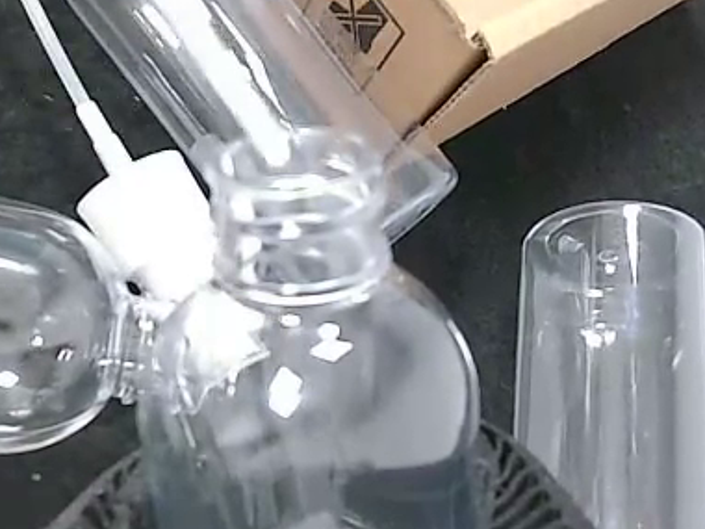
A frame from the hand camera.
direct distance the point at (x=38, y=205)–the point at (x=461, y=169) (cm) ... 10
direct distance the point at (x=511, y=216)–the point at (x=243, y=103) (cm) ... 8
direct distance the point at (x=0, y=257)–the point at (x=535, y=13) (cm) ... 10
